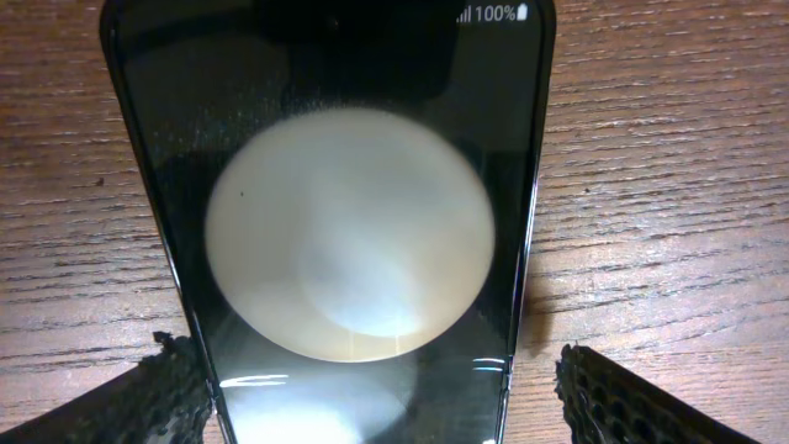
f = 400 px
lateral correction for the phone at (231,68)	left: 0.026 metres
